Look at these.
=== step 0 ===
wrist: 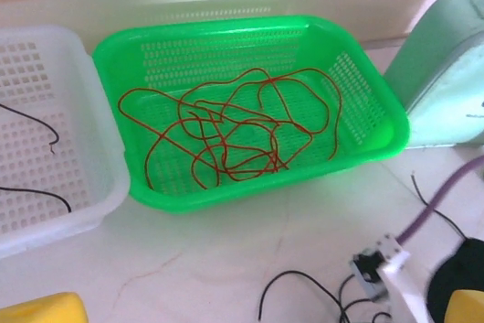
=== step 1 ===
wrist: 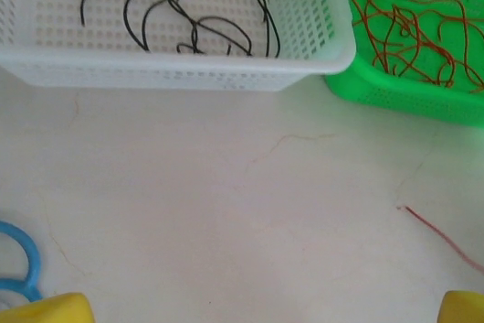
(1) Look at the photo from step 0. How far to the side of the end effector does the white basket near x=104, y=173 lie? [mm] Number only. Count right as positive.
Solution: -165
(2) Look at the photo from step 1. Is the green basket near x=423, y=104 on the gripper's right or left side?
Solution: right
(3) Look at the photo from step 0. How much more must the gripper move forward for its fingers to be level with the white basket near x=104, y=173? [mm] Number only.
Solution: 269
